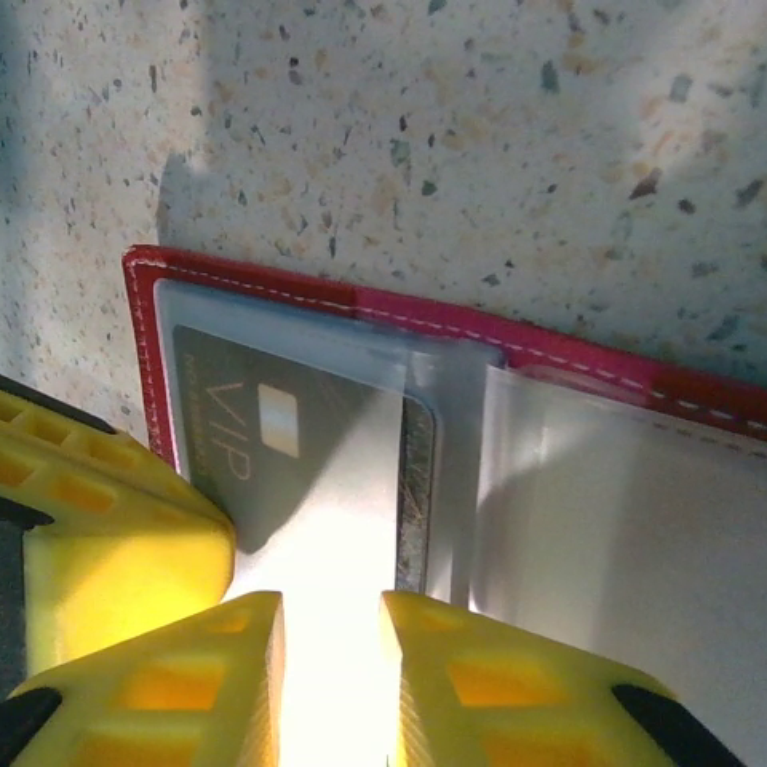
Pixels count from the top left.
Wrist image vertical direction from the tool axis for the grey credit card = up
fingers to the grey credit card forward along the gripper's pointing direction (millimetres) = 22
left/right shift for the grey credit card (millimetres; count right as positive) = -7
